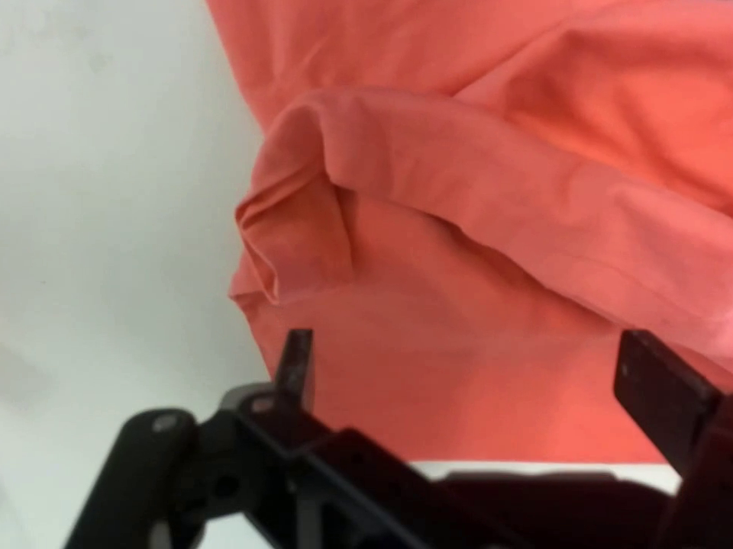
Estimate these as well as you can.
Of point <436, 400> and point <614, 107>, the one with the larger depth is point <436, 400>.
The camera sees point <337, 136> at a depth of 8 inches.
The estimated distance from point <546, 157> to point <436, 400> is 5 inches.
Of the two, point <49, 86> and point <546, 157>, the farther is point <49, 86>.
Of point <622, 216> and point <442, 264>, the camera is farther from point <442, 264>.
A straight line from point <622, 216> to point <49, 86> would be 10 inches long.
